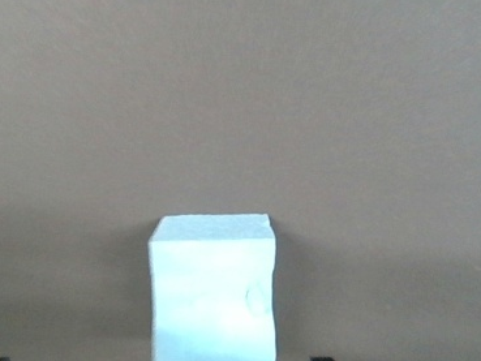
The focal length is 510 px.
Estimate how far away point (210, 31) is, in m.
0.269
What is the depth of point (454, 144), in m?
0.269
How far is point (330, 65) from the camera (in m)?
0.267
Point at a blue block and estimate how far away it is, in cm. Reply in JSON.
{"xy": [213, 261], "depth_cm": 23.5}
